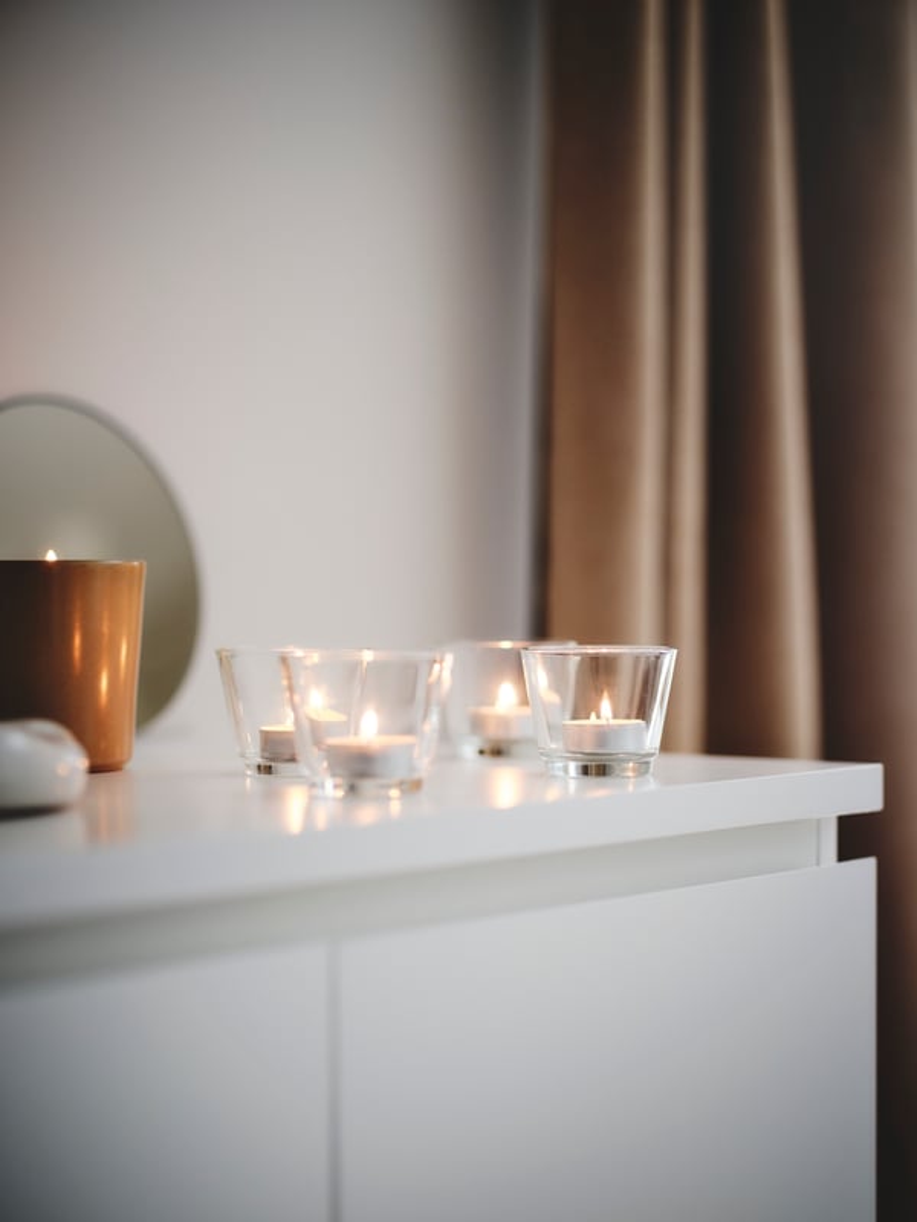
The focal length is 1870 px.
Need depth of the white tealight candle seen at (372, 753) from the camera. 0.804 meters
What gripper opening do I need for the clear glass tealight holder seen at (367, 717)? 0.064 meters
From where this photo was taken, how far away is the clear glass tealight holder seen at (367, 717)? 0.811 meters
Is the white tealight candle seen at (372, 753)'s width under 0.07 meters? yes
